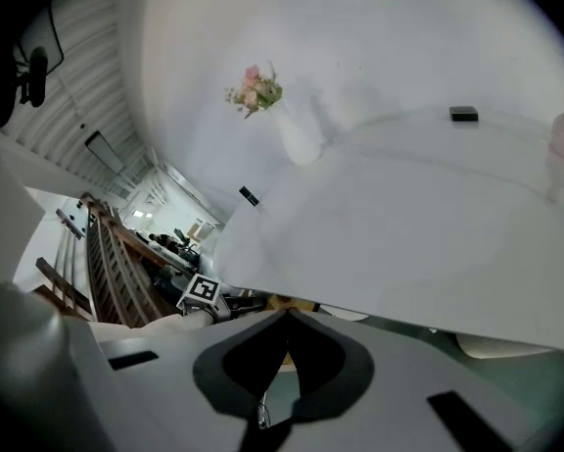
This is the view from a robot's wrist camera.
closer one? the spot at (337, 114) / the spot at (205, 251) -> spot at (337, 114)
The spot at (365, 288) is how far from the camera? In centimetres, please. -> 12.8
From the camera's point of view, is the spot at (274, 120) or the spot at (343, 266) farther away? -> spot at (274, 120)
